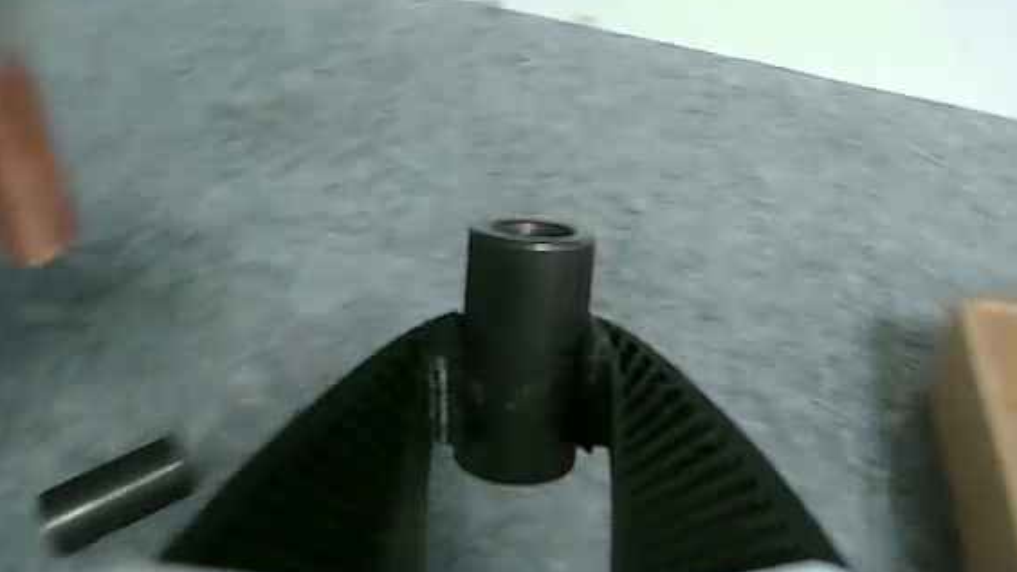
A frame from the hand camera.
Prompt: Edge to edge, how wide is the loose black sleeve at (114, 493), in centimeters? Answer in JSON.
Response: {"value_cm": 1.7}

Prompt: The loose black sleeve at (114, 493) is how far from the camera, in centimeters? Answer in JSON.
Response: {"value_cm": 21.1}

